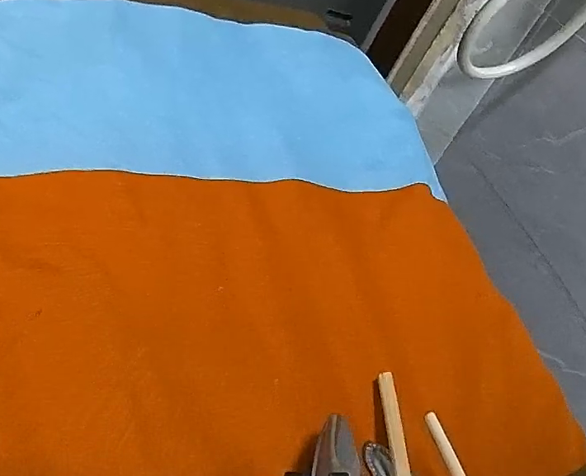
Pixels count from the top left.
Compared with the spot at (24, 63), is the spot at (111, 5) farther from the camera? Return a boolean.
True

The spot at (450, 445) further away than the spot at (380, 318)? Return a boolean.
False

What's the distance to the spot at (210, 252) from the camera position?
Approximately 173 mm.

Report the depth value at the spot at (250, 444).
Approximately 128 mm.

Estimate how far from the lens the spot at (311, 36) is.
Approximately 324 mm.

